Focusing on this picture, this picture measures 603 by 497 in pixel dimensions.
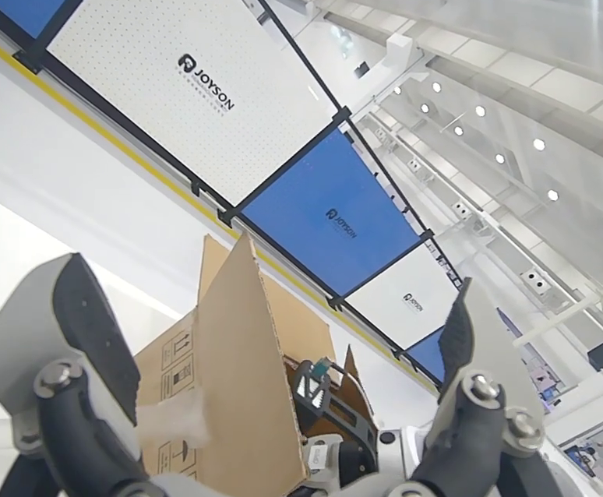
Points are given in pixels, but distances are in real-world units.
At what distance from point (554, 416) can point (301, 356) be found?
24.259 ft

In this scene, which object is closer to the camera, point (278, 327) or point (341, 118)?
point (278, 327)

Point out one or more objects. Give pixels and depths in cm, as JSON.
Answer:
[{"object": "lofty ceiling", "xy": [549, 29], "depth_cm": 754.7}]

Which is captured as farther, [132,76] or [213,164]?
[213,164]

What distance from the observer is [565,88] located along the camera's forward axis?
7687 millimetres

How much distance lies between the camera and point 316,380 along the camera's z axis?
33.2cm

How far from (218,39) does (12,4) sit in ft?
3.427

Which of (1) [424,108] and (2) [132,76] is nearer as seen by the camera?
(2) [132,76]

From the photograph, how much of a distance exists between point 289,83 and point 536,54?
26.881 ft

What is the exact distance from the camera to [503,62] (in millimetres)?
8652

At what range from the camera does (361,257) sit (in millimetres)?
3391

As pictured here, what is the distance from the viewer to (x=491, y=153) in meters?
9.265

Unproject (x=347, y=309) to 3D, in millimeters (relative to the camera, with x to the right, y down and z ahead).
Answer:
(465, 622, 3789)

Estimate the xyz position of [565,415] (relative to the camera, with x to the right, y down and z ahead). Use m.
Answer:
(4.295, 2.718, 5.990)

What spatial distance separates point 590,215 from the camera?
8055mm

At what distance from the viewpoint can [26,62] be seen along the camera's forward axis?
1.869 m

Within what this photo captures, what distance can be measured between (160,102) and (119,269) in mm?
1178

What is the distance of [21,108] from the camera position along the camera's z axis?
161.4 centimetres
